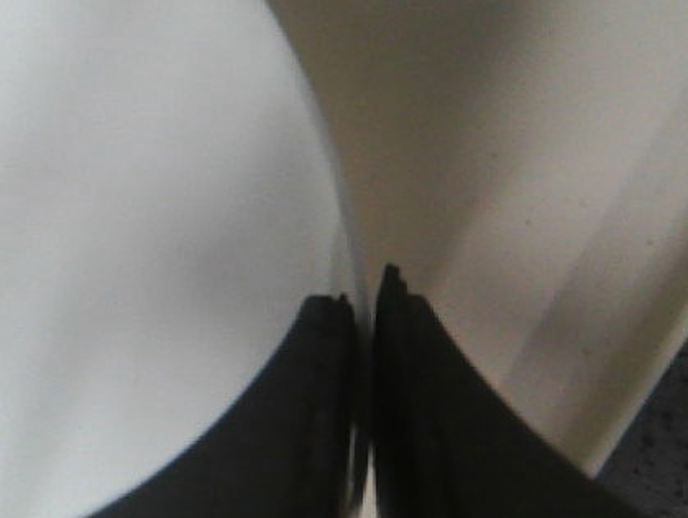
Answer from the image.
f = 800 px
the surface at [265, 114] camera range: 14 cm
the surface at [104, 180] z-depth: 15 cm
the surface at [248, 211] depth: 15 cm
